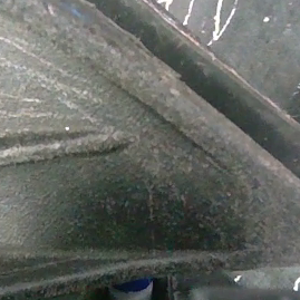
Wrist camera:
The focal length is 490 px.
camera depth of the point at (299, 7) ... 20.3 centimetres
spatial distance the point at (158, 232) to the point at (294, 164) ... 2.8 centimetres
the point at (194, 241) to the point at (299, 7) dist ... 15.8 centimetres
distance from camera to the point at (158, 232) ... 7.5 centimetres
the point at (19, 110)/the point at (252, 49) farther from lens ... the point at (252, 49)
